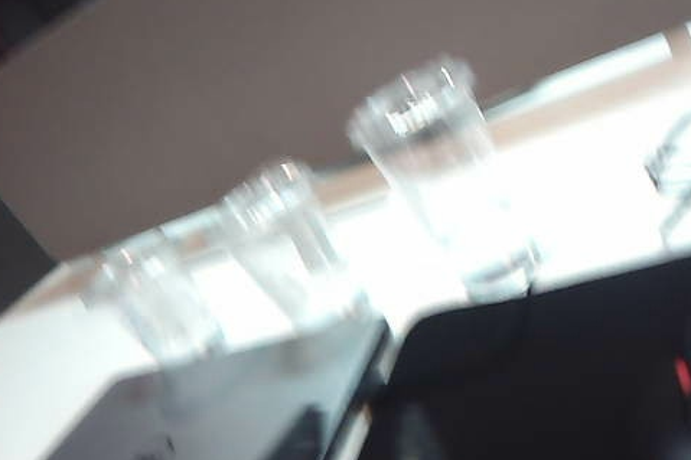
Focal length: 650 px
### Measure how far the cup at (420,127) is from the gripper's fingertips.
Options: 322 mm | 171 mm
322 mm

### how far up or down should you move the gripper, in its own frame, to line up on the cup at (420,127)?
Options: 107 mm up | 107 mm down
107 mm down

